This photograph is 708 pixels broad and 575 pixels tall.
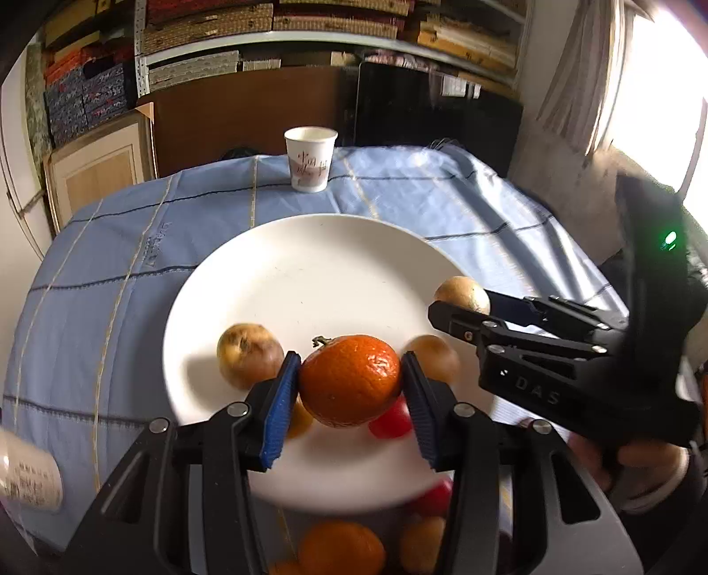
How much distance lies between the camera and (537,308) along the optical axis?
0.154 meters

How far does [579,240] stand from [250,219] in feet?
5.079

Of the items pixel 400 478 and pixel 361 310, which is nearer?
pixel 400 478

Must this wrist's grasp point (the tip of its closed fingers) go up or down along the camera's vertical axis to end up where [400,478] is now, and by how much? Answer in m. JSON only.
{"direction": "down", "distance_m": 0.074}

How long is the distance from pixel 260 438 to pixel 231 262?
19.4 cm

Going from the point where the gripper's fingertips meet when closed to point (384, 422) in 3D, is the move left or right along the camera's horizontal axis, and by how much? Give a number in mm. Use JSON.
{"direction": "right", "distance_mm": 20}

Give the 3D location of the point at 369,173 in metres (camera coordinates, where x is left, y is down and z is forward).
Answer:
(-0.033, -0.200, 0.428)

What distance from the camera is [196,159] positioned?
0.925 metres

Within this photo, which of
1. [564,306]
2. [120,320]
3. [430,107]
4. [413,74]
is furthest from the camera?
[430,107]

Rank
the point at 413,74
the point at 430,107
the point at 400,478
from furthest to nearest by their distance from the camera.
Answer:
1. the point at 430,107
2. the point at 413,74
3. the point at 400,478

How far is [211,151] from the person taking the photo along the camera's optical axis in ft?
3.047

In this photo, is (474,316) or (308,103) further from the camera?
(308,103)

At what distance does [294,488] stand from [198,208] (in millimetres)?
359

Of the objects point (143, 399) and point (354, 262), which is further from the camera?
point (354, 262)

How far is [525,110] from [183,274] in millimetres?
1752

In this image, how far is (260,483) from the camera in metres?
0.114

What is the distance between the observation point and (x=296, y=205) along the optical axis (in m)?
0.346

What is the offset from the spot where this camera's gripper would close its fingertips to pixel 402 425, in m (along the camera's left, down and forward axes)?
(-0.032, 0.045, 0.017)

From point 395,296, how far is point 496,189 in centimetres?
37.3

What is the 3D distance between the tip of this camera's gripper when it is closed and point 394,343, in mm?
94

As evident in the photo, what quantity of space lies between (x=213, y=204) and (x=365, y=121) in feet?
2.997

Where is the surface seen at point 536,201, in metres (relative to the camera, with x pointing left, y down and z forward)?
(-1.045, -0.502, 1.203)

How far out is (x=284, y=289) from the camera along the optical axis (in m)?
0.240

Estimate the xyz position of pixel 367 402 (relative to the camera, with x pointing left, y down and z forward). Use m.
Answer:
(-0.006, 0.042, 0.097)

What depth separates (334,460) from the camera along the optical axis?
0.148 m

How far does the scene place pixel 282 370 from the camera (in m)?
0.100

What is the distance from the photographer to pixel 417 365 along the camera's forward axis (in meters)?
0.103
